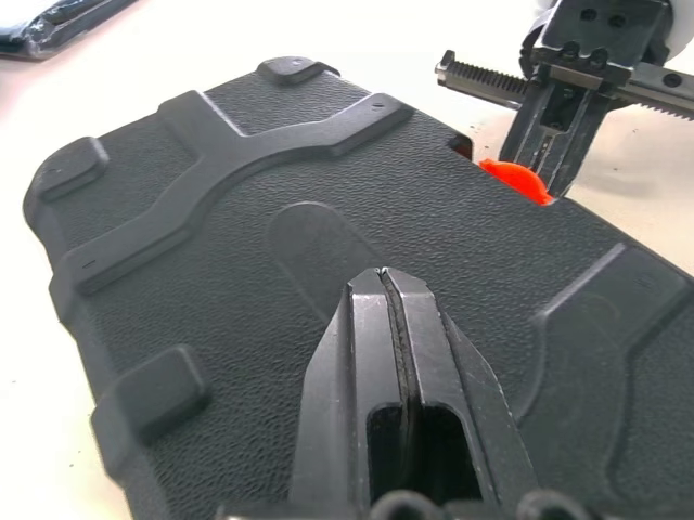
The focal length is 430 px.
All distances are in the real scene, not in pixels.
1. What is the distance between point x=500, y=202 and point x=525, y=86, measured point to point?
That's roughly 81 millimeters.
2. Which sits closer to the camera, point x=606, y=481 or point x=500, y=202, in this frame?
Pretty sure it's point x=606, y=481.
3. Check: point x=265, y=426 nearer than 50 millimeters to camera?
No
